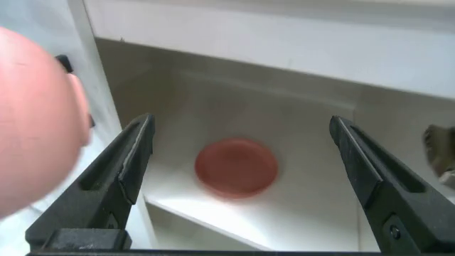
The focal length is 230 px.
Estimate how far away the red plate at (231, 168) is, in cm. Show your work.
Physical size: about 16.9 cm
Edge pixels: (194, 168), (278, 168)
Apparent size = 278 - 194 = 84 px
Depth = focal length * physical size / apparent size = 230 * 16.9 / 84 = 46.3 cm
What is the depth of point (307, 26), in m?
0.156
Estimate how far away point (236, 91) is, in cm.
74.0
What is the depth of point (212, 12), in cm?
17.3
